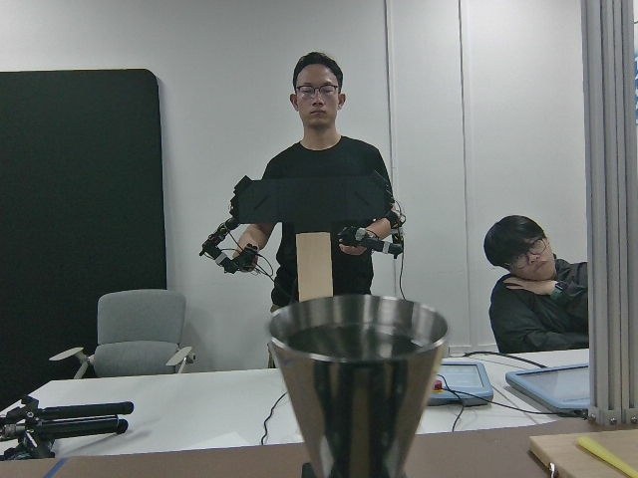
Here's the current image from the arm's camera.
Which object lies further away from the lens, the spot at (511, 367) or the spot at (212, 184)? The spot at (212, 184)
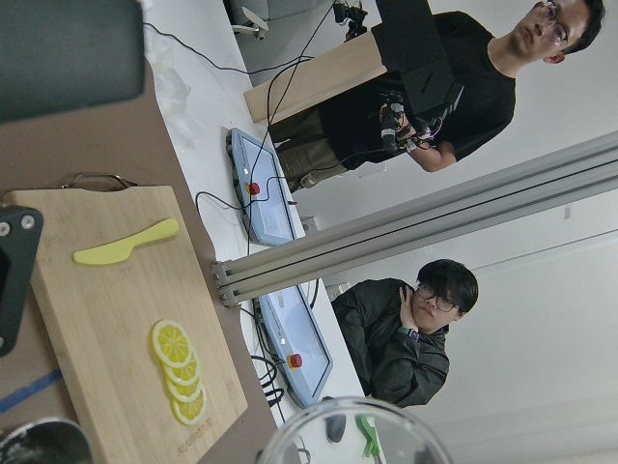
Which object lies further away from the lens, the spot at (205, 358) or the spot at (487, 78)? The spot at (487, 78)
